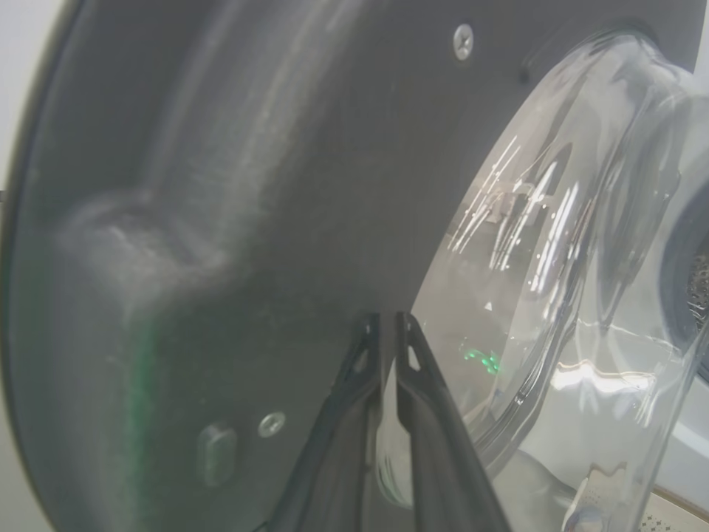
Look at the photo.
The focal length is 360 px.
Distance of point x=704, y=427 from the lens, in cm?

37.4 cm or so.

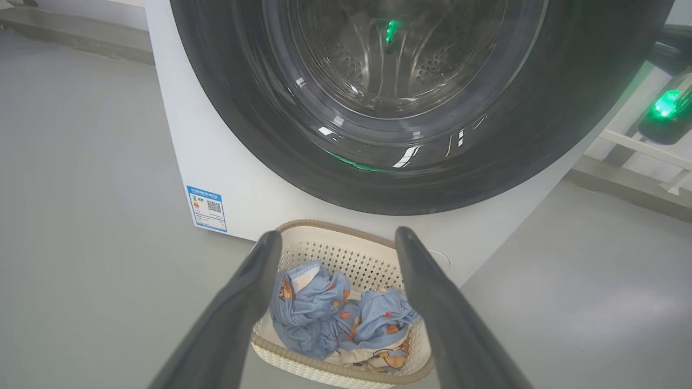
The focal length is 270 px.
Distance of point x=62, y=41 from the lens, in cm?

110.4 cm or so.

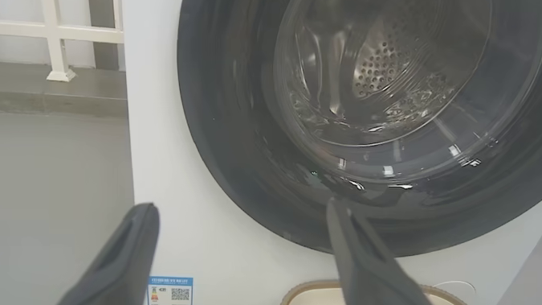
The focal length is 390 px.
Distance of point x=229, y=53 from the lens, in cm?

38.6 cm or so.

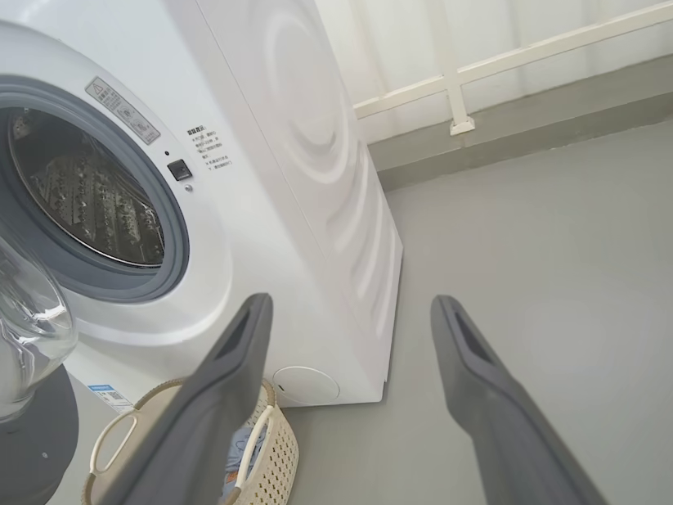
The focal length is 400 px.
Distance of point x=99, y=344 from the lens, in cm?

68.1 cm or so.

